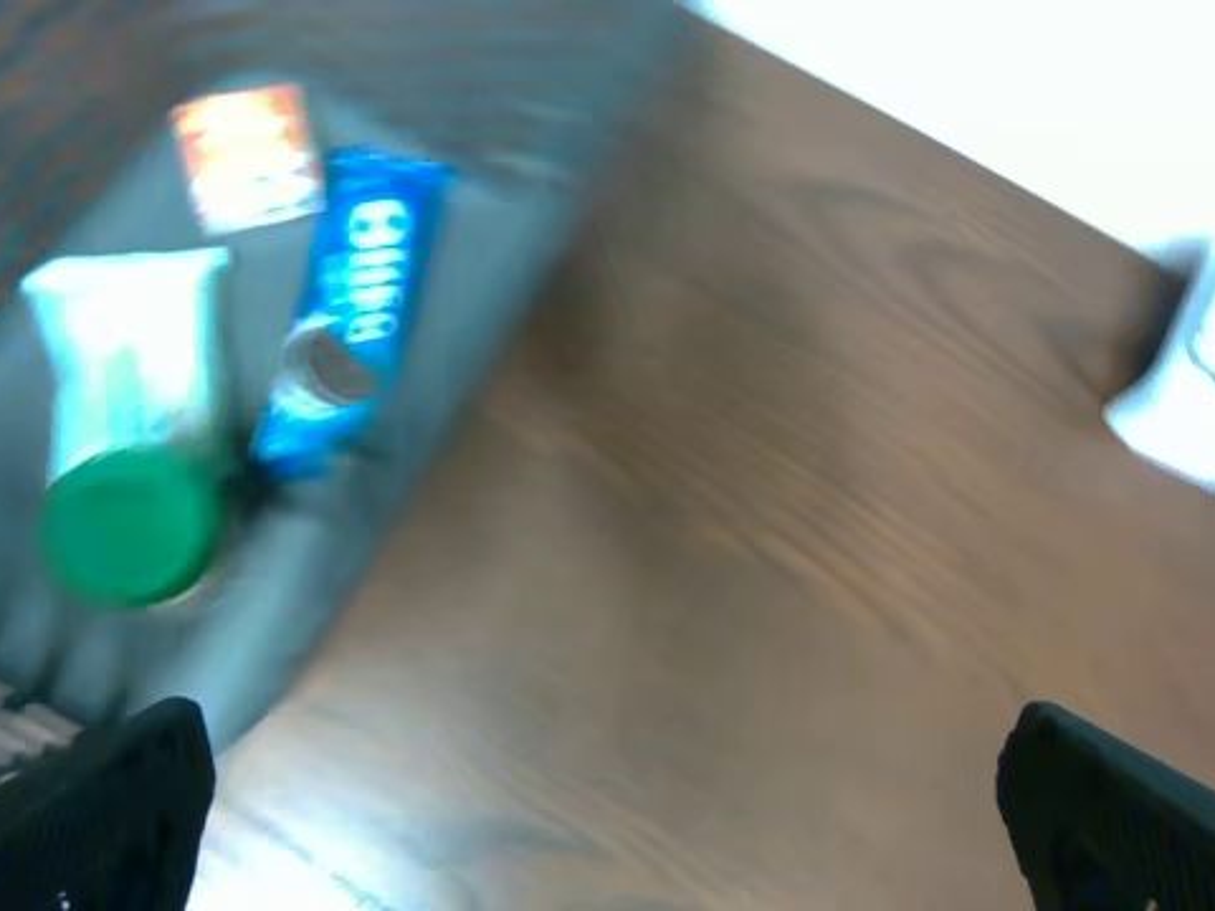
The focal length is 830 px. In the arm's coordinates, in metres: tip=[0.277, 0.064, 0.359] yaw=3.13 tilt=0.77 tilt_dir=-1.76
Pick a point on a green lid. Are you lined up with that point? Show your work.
Green lid: at (132, 504)
Where the gripper would land if lowered vertically: (477, 718)
Gap right in the image ~ -0.150 m
Gap up in the image ~ 0.084 m
Image right, in the arm's axes = (cos(yaw), sin(yaw)) = (cos(3.13), sin(3.13)) = (-1.000, 0.012)
Image up, in the arm's axes = (-sin(yaw), cos(yaw)) = (-0.012, -1.000)
Move = gap right * image right + gap up * image up = -0.150 * (-1.000, 0.012) + 0.084 * (-0.012, -1.000) = (0.149, -0.086) m
Goal = tip + move = (0.277, 0.064) + (0.149, -0.086) = (0.426, -0.022) m
Length of the move = sqrt(0.149**2 + (-0.086)**2) = 0.172 m
Lined up (within 0.02 m)? 0.172 >= 0.02, so no
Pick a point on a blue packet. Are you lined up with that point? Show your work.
Blue packet: at (375, 223)
Where the gripper would land if lowered vertically: (477, 718)
Gap right in the image ~ -0.073 m
Gap up in the image ~ 0.266 m
Image right, in the arm's axes = (cos(yaw), sin(yaw)) = (cos(3.13), sin(3.13)) = (-1.000, 0.012)
Image up, in the arm's axes = (-sin(yaw), cos(yaw)) = (-0.012, -1.000)
Move = gap right * image right + gap up * image up = -0.073 * (-1.000, 0.012) + 0.266 * (-0.012, -1.000) = (0.070, -0.267) m
Goal = tip + move = (0.277, 0.064) + (0.070, -0.267) = (0.347, -0.203) m
Length of the move = sqrt(0.070**2 + (-0.267)**2) = 0.276 m
Lined up (within 0.02 m)? 0.276 >= 0.02, so no
